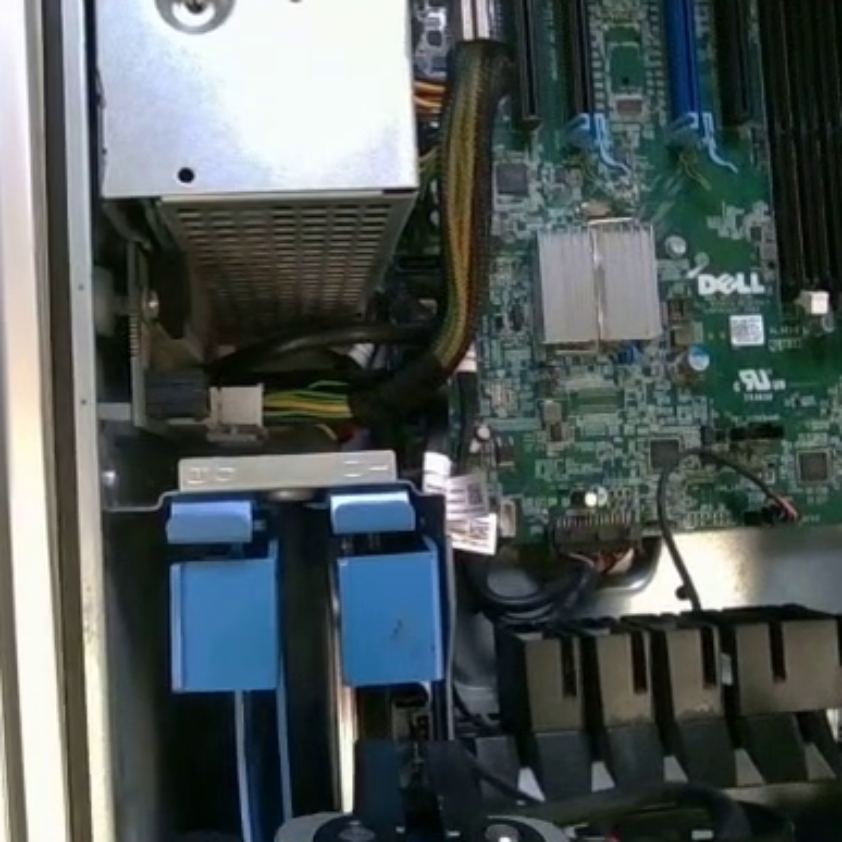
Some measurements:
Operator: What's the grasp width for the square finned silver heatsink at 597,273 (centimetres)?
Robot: 4.3 centimeters
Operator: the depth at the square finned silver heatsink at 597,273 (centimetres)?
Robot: 31.0 centimeters
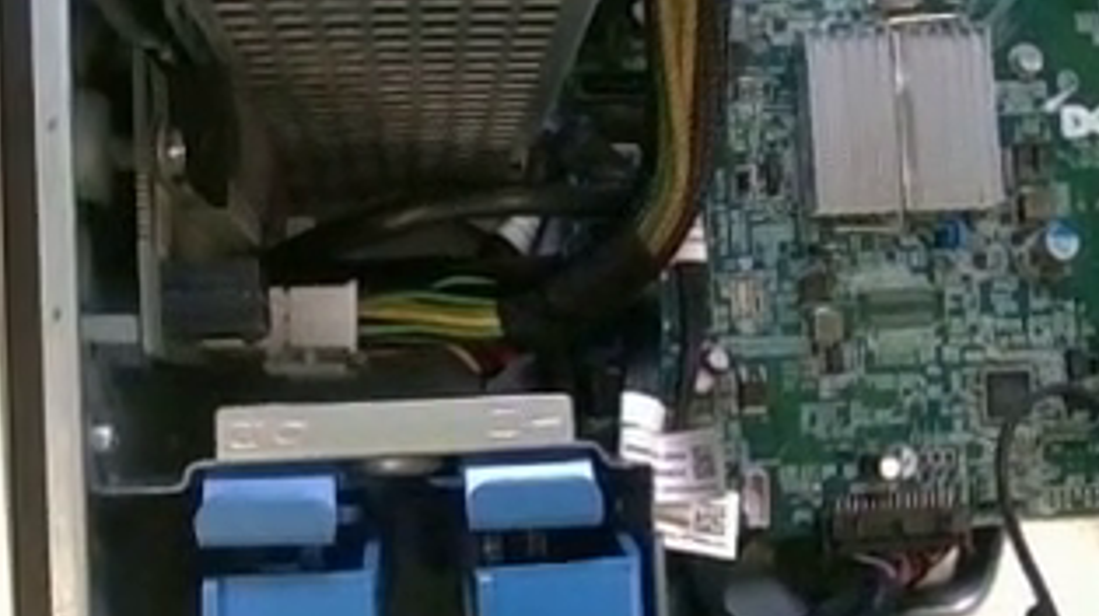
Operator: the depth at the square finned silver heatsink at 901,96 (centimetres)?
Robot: 30.6 centimeters
